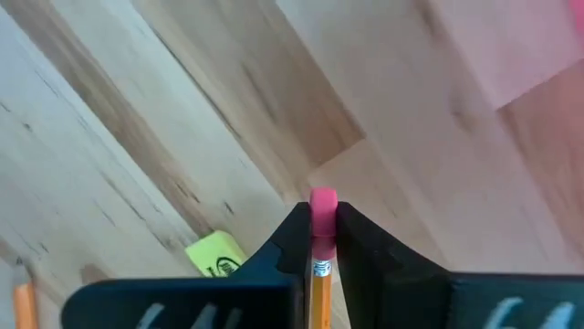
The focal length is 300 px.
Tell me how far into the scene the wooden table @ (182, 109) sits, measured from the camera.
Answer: 12.1 cm
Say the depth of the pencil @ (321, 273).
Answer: 10.1 cm
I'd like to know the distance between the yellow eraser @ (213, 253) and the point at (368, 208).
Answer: 7.2 cm
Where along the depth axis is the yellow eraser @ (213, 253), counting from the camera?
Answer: 13.4 cm
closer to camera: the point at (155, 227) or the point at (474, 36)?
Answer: the point at (474, 36)
